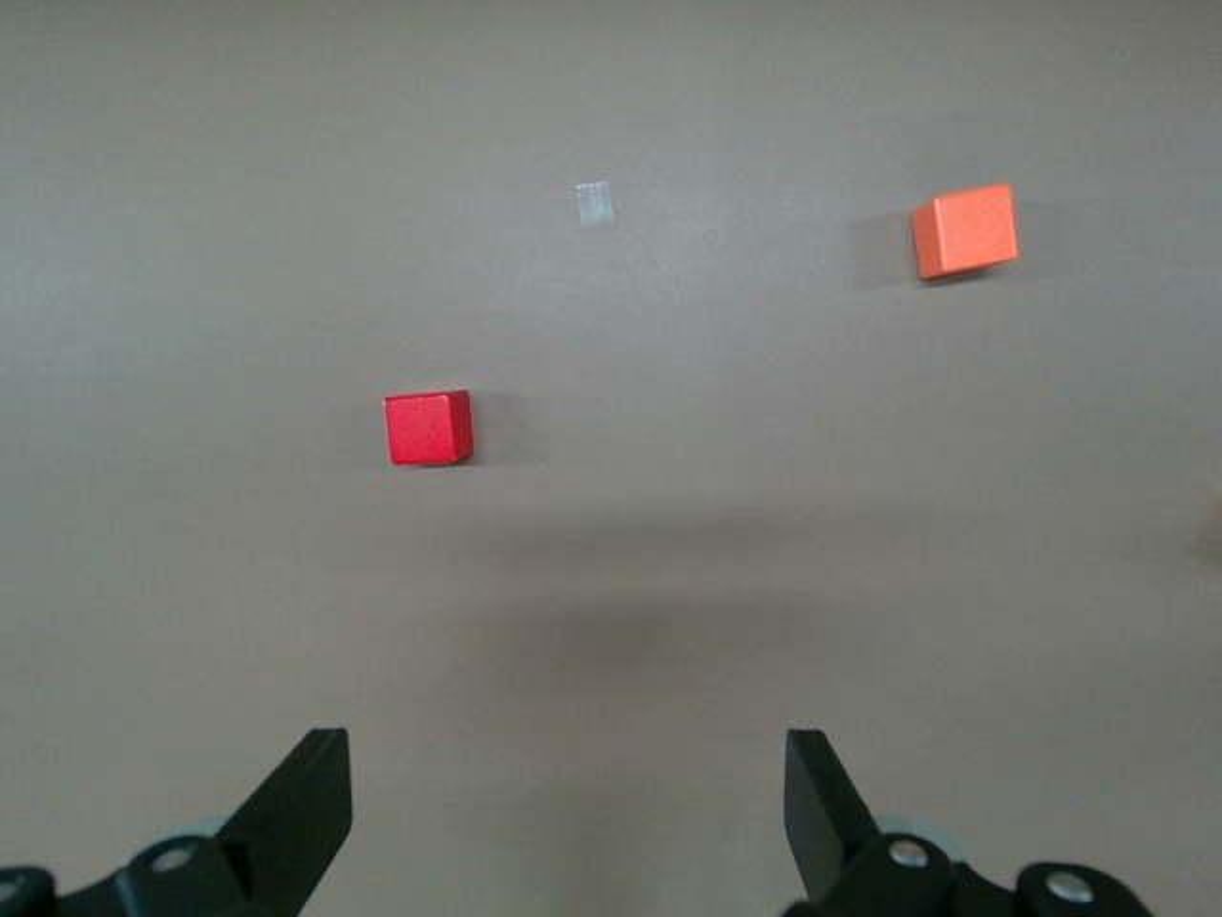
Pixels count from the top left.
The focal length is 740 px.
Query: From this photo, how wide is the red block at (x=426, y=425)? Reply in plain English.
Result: Probably around 59mm.
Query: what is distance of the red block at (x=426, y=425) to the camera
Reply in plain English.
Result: Estimated at 530mm.
